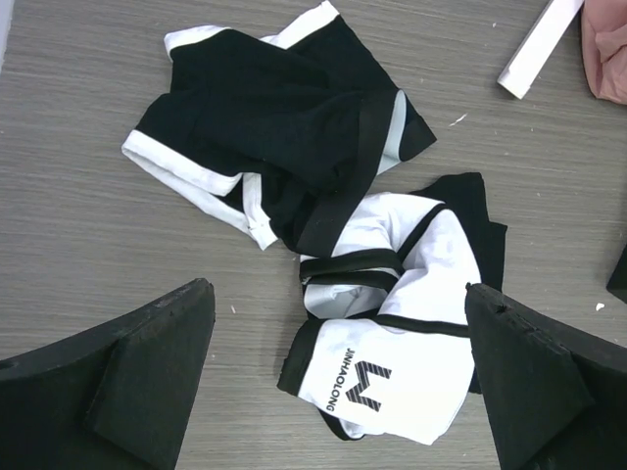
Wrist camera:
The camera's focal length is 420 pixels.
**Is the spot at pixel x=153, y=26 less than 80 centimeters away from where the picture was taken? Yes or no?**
Yes.

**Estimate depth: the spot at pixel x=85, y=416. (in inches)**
3.1 inches, roughly.

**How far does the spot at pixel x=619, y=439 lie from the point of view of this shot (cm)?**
Roughly 6.2 centimeters from the viewpoint.

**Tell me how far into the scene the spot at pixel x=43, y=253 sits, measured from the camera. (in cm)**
The spot at pixel x=43, y=253 sits about 37.2 centimeters away.

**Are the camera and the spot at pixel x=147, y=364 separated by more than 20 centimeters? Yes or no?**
No.

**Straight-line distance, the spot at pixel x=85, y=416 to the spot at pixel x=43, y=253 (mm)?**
approx 347 millimeters

